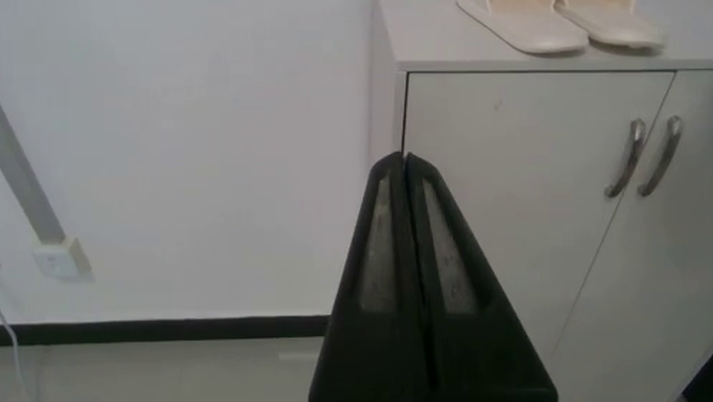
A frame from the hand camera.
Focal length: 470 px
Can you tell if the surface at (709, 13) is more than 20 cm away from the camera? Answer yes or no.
yes
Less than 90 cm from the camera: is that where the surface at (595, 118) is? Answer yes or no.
yes
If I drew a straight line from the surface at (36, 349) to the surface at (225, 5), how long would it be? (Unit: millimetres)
They're about 755 mm apart.
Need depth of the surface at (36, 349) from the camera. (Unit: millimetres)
About 884 mm.
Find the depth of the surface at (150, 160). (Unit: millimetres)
672 mm.
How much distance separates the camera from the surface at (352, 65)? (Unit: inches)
Close to 23.8 in.
